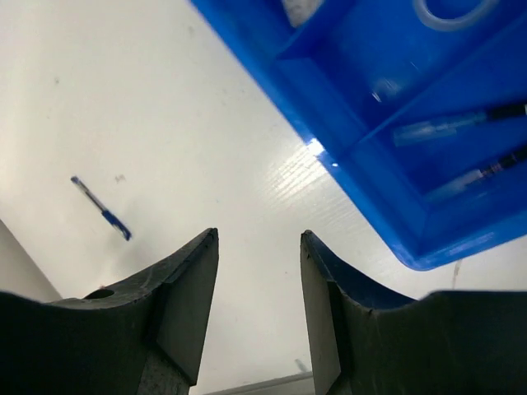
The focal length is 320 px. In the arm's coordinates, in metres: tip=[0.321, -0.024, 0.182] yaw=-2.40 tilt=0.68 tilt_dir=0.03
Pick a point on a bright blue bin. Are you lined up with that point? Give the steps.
Bright blue bin: at (363, 70)
Where the gripper would land if it went straight down: (328, 178)
Offset right in the picture ≈ -0.008 m, after correcting for the viewing angle (in raw pixels, the point is right of the landing spot)
Offset up in the picture ≈ 0.061 m
Picture right, in the arm's axes = (cos(yaw), sin(yaw)) = (cos(-2.40), sin(-2.40)) = (-0.737, -0.675)
Picture up, in the arm's axes = (-sin(yaw), cos(yaw)) = (0.675, -0.737)
Move = offset right × picture right + offset up × picture up = -0.008 × (-0.737, -0.675) + 0.061 × (0.675, -0.737) = (0.047, -0.040) m
New position = tip + move = (0.321, -0.024) + (0.047, -0.040) = (0.368, -0.064) m
Length of the move = √(0.047² + (-0.040)²) = 0.062 m
Lined up (within 0.02 m)? 0.062 ≥ 0.02, so no
